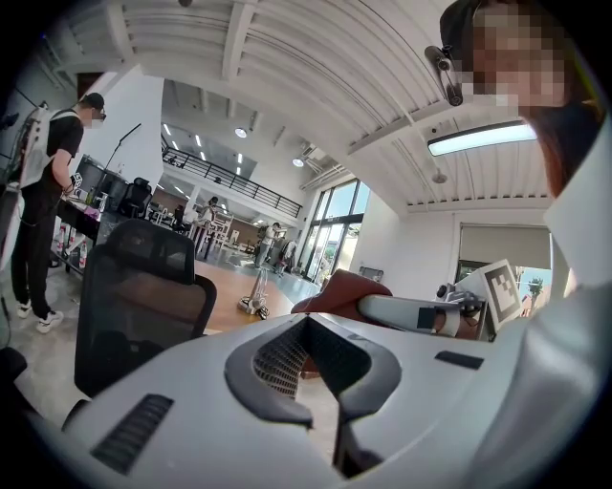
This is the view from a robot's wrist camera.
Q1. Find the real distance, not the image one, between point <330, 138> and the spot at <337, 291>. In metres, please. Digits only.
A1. 2.36

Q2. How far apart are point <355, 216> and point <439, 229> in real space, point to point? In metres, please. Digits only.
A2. 2.81

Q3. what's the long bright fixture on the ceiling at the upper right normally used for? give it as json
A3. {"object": "ceiling light", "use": "lighting up the room"}

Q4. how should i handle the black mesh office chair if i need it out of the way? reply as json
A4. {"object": "black mesh office chair", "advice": "hold it by the frame of the backrest and move it slowly, checking that the path is clear, rather than pulling on the mesh"}

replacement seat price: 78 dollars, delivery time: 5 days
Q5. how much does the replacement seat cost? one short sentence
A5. the replacement seat costs 78 dollars.

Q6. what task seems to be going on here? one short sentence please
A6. it's not clear that any particular task is under way, but a few people are standing around a bright workshop-like space.

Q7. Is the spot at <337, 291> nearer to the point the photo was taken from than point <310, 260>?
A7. yes

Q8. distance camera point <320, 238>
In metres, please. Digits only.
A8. 6.12

